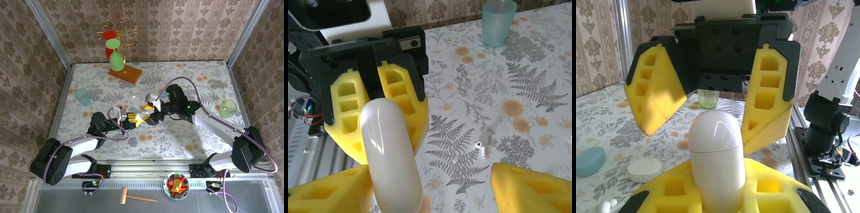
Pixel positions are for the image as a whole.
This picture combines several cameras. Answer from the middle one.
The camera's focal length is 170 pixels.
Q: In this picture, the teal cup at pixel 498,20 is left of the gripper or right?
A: right
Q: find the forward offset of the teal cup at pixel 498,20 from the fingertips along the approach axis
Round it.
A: Close to 37 centimeters.
